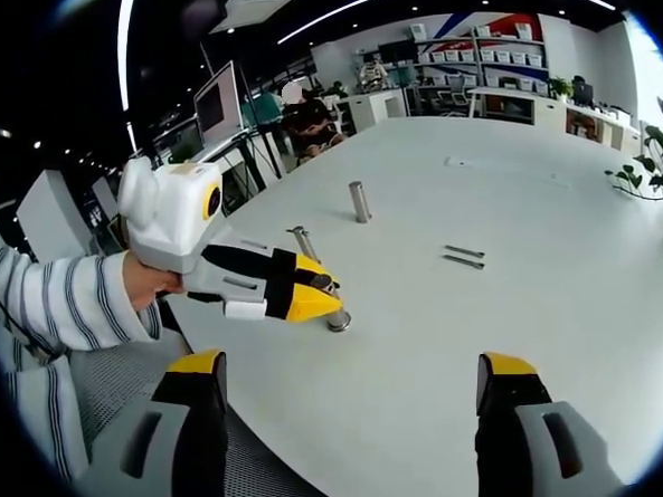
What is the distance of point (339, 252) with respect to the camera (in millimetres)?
331

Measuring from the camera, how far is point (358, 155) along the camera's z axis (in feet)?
2.13

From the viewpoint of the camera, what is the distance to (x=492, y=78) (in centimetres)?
289.5

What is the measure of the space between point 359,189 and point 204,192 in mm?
242

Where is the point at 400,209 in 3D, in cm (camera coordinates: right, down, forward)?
(11.2, -6.4, 37.0)

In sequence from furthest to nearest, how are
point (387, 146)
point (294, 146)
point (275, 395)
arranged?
point (294, 146) > point (387, 146) > point (275, 395)

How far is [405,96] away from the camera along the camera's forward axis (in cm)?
334.1

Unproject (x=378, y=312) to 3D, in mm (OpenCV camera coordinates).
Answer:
(48, 66, 236)

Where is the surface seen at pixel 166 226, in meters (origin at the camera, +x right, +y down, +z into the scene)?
(-0.105, -0.015, 0.124)

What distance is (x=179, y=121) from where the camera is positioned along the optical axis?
3712mm

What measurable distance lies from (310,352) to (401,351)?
9.0 centimetres

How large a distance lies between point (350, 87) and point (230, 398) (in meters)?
5.99

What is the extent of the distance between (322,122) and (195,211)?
2.31m

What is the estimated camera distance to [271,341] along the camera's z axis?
24.6 cm

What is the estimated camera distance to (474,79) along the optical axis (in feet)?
10.44

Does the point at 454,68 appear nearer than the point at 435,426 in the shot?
No

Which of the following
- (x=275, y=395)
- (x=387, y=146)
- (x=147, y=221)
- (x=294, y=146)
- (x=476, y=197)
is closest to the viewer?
(x=147, y=221)

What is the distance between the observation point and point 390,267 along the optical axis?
0.28 m

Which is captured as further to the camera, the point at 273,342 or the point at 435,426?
the point at 273,342

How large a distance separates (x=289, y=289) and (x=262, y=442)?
0.15 m

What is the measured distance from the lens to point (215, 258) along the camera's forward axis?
0.598 ft

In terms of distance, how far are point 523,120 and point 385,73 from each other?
2.73m

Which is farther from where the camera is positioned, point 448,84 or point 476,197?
point 448,84
